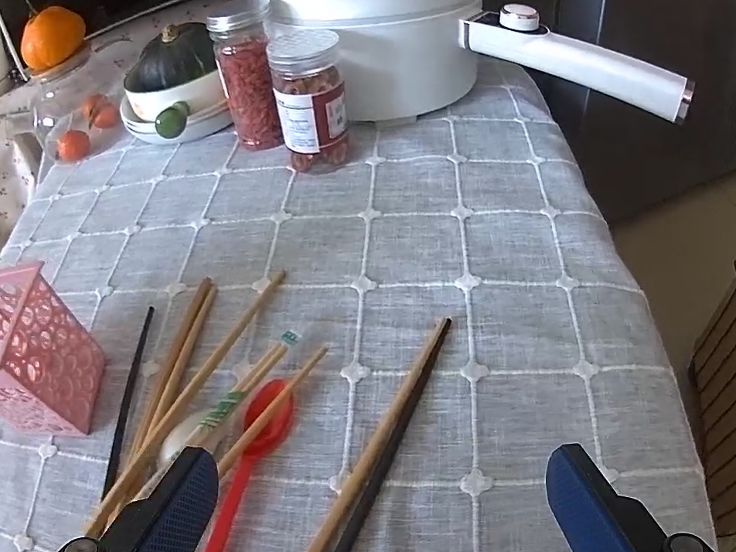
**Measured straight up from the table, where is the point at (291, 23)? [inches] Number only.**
4.7

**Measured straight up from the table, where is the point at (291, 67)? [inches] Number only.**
4.1

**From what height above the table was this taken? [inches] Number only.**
9.8

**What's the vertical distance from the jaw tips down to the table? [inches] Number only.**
4.8

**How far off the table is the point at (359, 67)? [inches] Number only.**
2.9

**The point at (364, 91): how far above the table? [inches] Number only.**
1.9

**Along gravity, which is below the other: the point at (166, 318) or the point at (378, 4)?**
point at (166, 318)

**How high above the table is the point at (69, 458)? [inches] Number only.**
0.0

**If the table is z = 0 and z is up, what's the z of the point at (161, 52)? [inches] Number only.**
4.0

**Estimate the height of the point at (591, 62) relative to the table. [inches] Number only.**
3.9

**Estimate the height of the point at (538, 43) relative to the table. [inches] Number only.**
4.0

